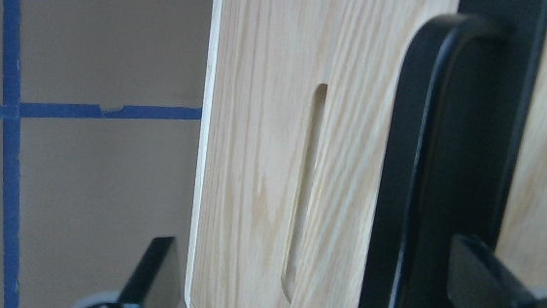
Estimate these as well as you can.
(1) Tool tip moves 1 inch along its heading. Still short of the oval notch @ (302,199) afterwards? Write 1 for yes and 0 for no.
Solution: 1
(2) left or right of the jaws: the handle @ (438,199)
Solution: To grasp the handle @ (438,199), the jaws have to slide right.
